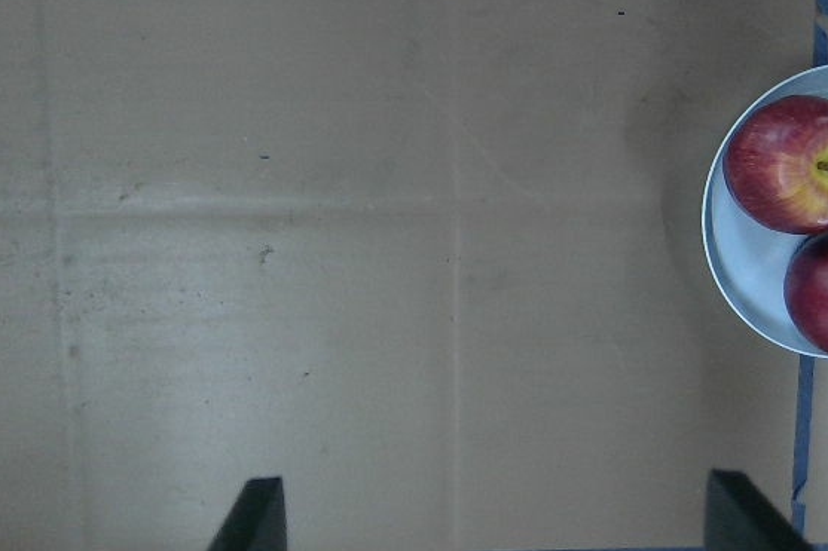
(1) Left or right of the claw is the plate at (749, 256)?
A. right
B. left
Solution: A
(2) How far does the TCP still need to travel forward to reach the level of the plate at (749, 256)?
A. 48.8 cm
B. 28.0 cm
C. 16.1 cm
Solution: B
